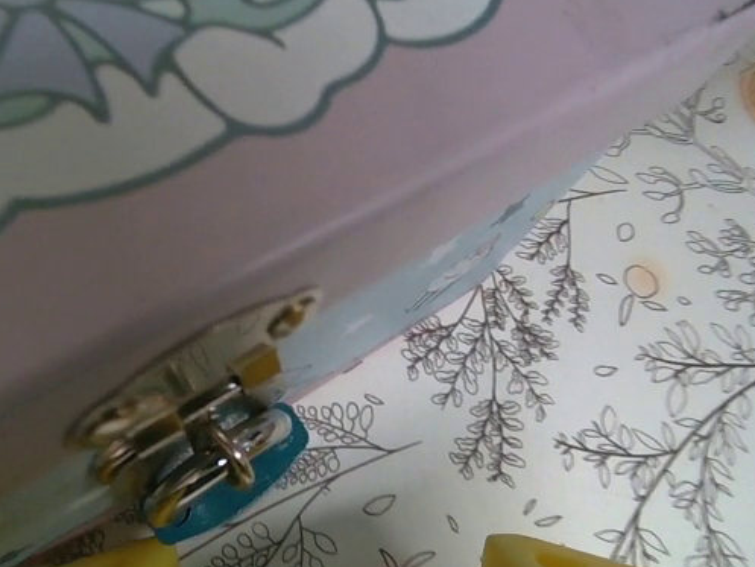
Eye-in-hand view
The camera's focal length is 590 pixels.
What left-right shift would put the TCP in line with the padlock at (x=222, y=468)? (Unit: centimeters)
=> 1.4cm left
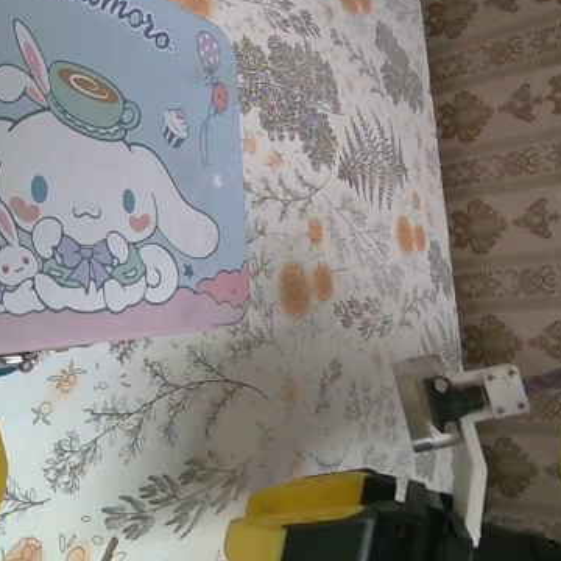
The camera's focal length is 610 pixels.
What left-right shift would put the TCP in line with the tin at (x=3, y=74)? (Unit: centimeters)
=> 7.9cm left
